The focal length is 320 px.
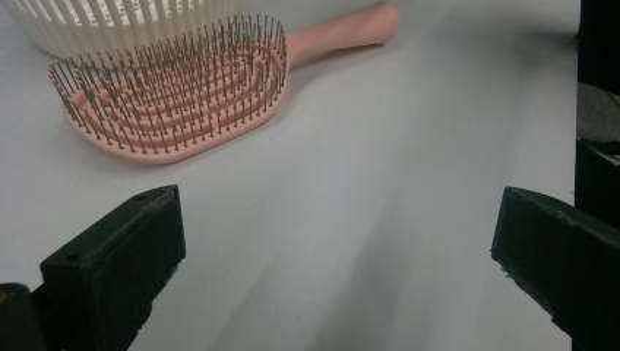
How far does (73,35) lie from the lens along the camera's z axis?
0.176m

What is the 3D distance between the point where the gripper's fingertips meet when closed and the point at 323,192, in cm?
5.4

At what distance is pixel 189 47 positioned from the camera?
207 millimetres

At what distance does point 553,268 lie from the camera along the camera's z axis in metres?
0.065

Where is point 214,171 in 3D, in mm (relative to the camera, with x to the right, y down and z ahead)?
(-50, -2, 166)

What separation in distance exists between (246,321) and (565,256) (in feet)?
0.350

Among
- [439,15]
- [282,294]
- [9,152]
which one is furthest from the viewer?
[439,15]

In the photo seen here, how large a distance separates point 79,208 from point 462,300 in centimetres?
17.9

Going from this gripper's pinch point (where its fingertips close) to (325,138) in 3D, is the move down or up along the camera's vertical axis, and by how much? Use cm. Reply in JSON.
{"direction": "up", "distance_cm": 3.0}

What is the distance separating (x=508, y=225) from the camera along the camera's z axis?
73 mm

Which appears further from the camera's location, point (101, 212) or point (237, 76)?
point (237, 76)

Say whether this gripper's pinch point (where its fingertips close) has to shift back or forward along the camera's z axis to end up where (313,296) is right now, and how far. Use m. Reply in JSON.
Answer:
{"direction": "forward", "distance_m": 0.021}

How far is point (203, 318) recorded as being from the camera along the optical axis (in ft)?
0.406

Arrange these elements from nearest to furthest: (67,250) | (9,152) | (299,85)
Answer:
(67,250) < (9,152) < (299,85)

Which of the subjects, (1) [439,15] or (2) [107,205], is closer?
(2) [107,205]

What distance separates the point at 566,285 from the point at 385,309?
3.23 inches

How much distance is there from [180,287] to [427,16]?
313 mm

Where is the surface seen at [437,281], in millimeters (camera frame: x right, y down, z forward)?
(59, 49, 145)

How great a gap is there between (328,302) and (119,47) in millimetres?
181

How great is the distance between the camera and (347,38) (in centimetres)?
22.5

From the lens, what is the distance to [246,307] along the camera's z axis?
12.8 cm

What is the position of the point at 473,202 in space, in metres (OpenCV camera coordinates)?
(0.090, 0.015, 0.176)

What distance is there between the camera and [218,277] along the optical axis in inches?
5.27

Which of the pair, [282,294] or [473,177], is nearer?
[282,294]

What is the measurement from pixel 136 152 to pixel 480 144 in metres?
0.202

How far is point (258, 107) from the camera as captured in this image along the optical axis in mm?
186

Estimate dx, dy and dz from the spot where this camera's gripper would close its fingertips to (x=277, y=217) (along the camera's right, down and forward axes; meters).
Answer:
(-0.026, 0.013, 0.041)
